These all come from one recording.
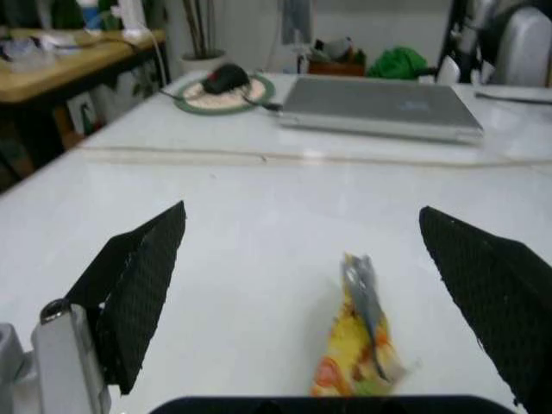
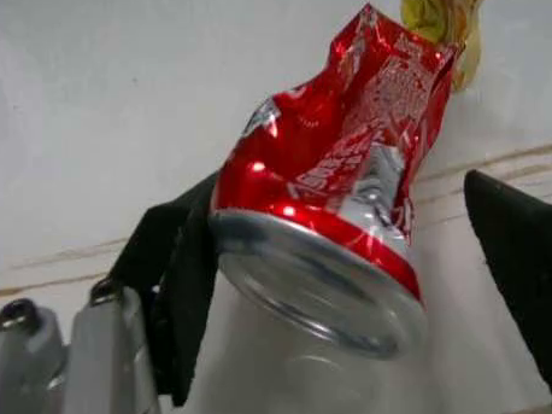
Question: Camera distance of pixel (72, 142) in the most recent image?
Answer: 21.4 centimetres

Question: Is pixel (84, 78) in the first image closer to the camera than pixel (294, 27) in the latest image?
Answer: no

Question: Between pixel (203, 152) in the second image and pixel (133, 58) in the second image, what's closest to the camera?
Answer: pixel (203, 152) in the second image

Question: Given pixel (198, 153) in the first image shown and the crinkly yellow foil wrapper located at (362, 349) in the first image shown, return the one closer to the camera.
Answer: the crinkly yellow foil wrapper located at (362, 349) in the first image shown

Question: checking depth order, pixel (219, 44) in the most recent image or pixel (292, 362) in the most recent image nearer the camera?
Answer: pixel (292, 362) in the most recent image

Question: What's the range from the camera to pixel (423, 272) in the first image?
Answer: 26.6 centimetres

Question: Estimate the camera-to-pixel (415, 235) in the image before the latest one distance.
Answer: 30.0 centimetres

